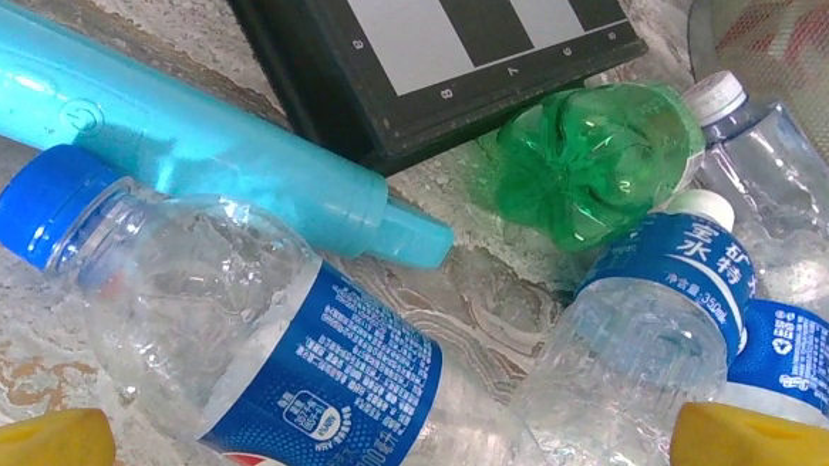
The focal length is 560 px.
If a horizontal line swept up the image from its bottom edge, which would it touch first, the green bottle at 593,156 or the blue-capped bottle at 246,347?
the blue-capped bottle
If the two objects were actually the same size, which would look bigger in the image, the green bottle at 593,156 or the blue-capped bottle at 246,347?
the blue-capped bottle
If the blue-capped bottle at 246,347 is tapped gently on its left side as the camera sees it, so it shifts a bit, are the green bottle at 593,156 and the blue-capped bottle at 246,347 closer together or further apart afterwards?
closer together
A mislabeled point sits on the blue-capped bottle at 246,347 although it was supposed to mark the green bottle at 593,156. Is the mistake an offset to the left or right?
left
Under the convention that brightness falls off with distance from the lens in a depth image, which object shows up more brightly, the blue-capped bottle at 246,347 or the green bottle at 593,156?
the blue-capped bottle
